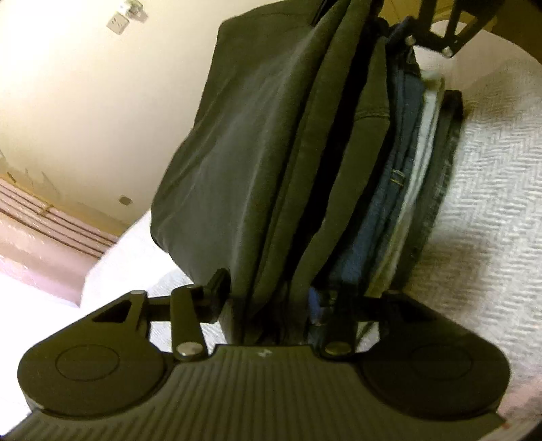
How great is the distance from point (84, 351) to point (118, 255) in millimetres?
665

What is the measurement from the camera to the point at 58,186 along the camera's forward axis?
131.4cm

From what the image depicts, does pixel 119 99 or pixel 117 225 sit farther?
pixel 117 225

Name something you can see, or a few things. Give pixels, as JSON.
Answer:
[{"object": "folded pants", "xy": [257, 163]}]

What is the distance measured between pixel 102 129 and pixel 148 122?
301mm

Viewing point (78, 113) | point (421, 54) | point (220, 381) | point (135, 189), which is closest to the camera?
point (220, 381)

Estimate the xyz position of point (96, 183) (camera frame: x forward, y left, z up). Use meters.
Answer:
(1.410, 1.190, 0.290)

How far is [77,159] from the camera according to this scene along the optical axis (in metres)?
1.223

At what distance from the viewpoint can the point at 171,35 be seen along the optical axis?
33.38 inches

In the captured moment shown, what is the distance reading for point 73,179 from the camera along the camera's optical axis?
132.4 centimetres

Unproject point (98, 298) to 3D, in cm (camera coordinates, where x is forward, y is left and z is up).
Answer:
(62.1, 53.0, -22.2)

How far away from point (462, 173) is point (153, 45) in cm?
127.5

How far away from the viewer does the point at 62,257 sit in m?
1.259

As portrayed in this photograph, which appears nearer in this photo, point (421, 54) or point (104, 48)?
point (421, 54)

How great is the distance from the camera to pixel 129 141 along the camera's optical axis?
4.119 feet

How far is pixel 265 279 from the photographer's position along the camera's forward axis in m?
0.123

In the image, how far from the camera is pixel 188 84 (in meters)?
1.081

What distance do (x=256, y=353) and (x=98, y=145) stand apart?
1.624 meters
